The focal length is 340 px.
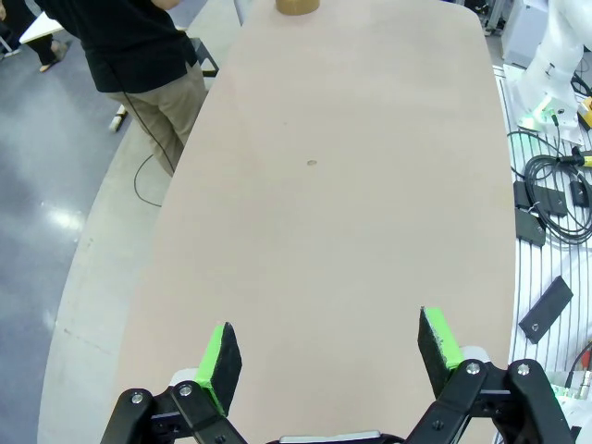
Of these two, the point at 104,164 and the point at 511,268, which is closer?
the point at 511,268

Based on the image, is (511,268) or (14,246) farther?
(14,246)

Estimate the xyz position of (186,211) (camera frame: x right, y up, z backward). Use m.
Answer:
(-0.181, 0.024, -0.544)

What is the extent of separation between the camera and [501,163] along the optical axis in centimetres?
51.3

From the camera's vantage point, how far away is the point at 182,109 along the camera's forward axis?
0.982 metres

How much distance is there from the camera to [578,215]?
596mm

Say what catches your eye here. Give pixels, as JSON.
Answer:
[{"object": "tape roll", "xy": [296, 6]}]

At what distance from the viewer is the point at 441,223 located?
19.21 inches

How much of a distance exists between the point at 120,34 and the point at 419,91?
2.363ft

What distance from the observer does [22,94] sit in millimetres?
2287

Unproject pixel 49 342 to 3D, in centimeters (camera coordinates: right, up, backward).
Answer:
(-133.4, -64.0, -139.8)

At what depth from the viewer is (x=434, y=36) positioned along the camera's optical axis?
0.642 meters

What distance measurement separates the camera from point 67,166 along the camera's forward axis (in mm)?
1822

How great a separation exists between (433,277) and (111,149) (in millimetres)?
1967

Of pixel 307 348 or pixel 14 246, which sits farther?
pixel 14 246

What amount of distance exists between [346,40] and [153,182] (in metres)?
1.349

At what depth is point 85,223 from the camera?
1.634 metres

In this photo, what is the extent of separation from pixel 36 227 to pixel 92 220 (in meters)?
0.521
